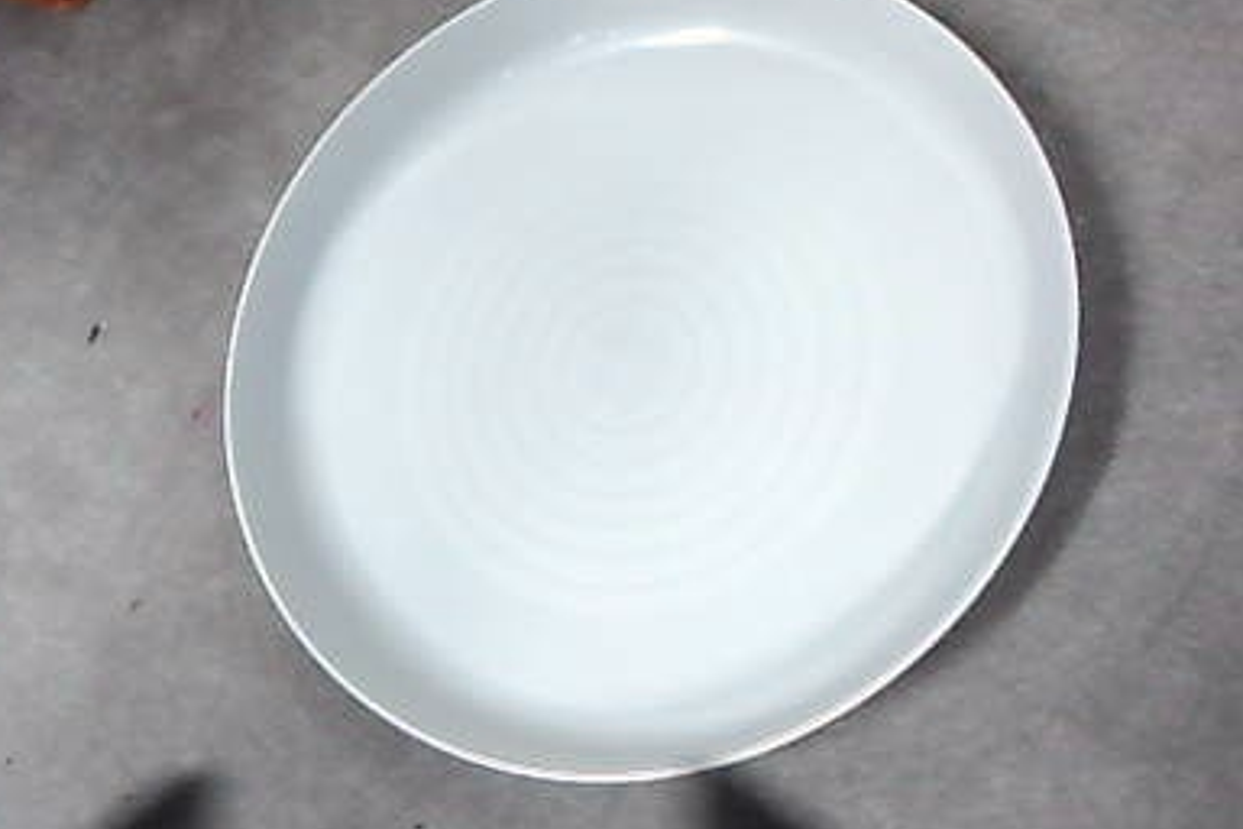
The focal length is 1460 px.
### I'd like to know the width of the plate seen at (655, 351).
Best guess: 7.2 inches.

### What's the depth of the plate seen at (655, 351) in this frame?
About 12.6 inches.

